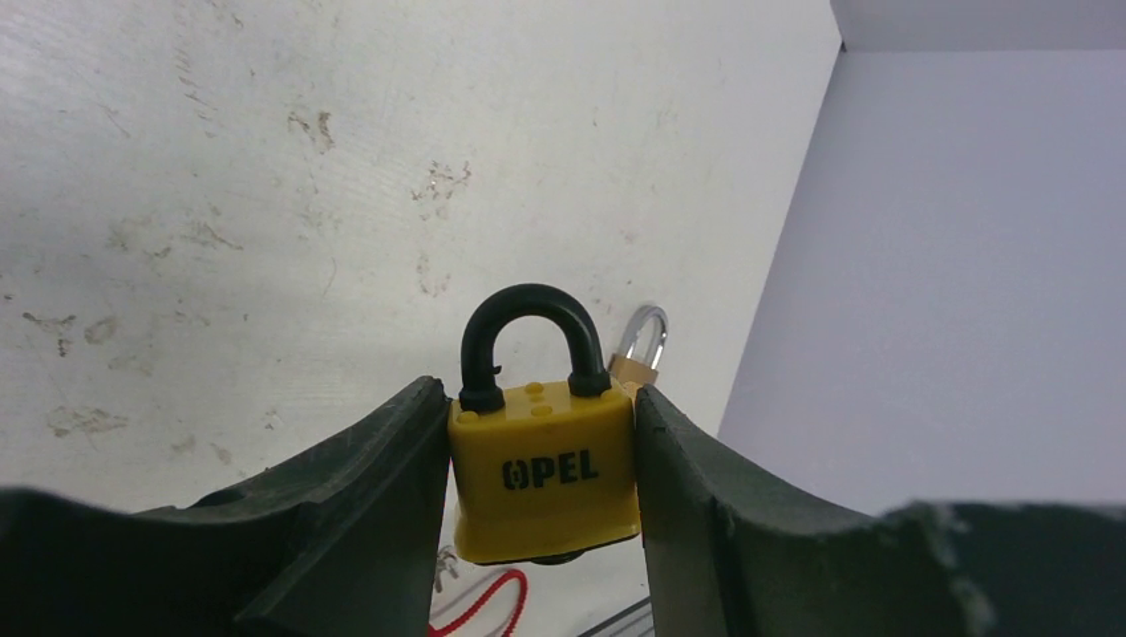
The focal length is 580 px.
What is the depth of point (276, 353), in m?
0.242
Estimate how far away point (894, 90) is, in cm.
69.9
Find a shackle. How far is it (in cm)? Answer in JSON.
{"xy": [529, 299], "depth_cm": 13.3}
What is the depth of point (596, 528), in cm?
13.4
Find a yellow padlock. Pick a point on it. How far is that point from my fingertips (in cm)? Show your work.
Where the fingertips would meet: pixel (540, 391), depth ≈ 14.9 cm
Yellow padlock: pixel (541, 434), depth ≈ 12.7 cm
Ahead = object depth - fingertip depth = 12.7 - 14.9 = -2.2 cm
Right of the fingertips ≈ 0.1 cm
Down from the fingertips ≈ 0.7 cm
Straight-line distance = √(ahead² + right² + down²) = √((-2.2)² + 0.1² + 0.7²) = 2.3 cm
